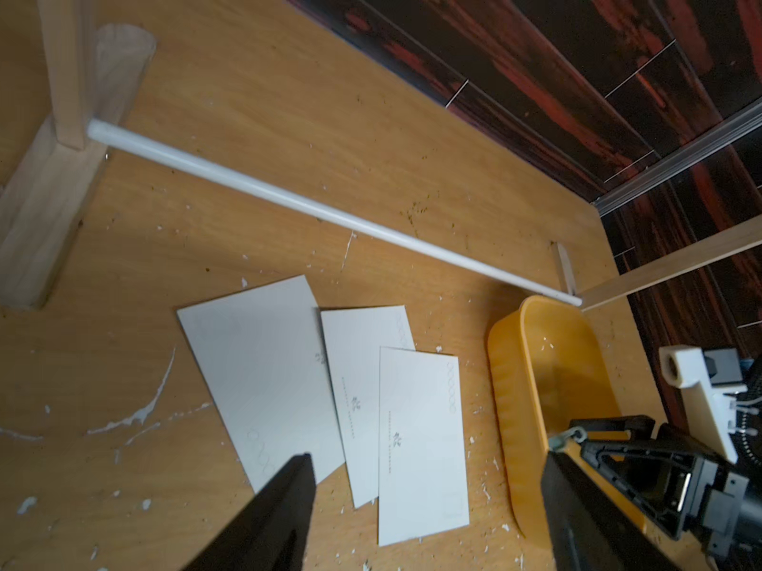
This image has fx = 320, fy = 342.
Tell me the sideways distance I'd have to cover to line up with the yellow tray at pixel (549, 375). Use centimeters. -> Right: 16.9cm
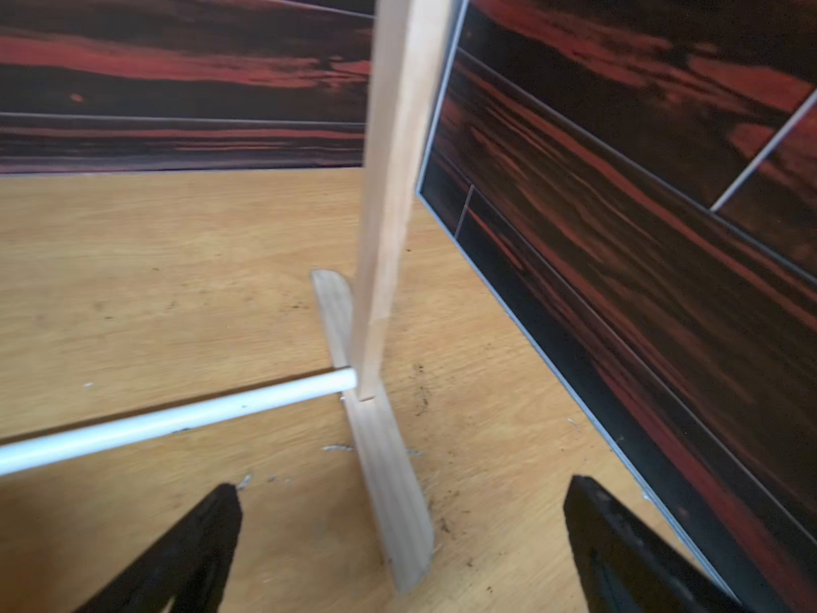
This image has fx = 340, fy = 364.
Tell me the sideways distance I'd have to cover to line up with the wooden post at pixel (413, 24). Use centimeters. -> Right: 0.4cm
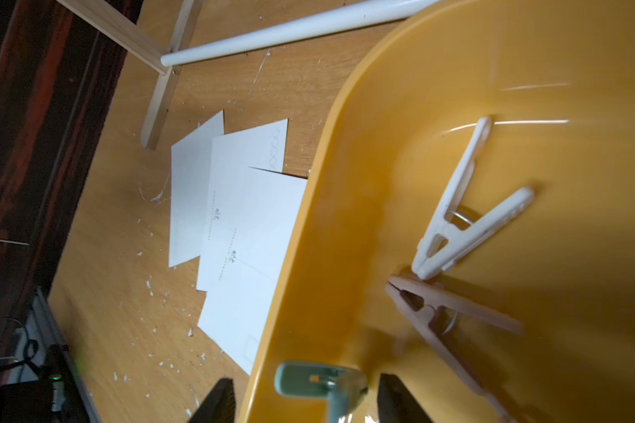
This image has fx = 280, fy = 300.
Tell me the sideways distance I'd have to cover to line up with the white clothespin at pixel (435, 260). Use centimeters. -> Right: 6.5cm
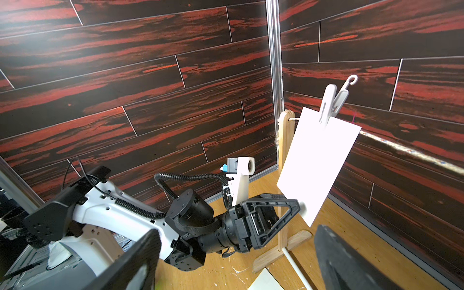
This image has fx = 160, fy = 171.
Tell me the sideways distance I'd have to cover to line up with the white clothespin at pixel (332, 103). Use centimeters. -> Right: 12.9cm
